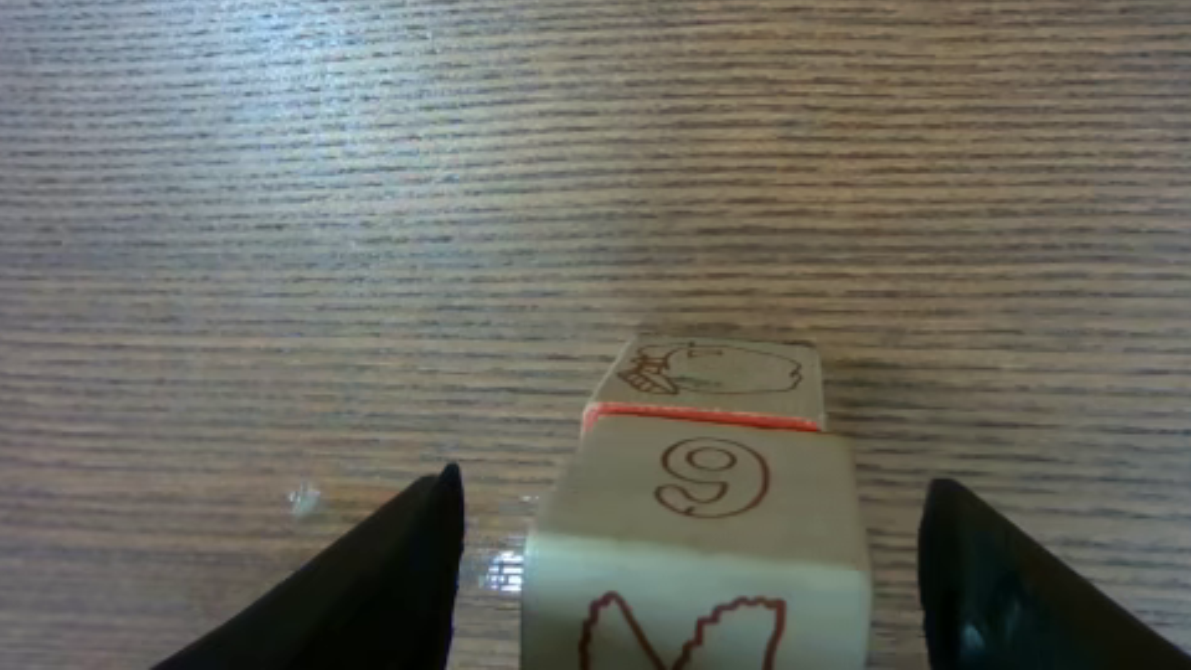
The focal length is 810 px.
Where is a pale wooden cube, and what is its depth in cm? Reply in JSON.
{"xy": [693, 544], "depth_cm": 7.0}
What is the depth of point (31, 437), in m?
0.146
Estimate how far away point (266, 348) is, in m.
0.137
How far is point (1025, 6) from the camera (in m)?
0.114
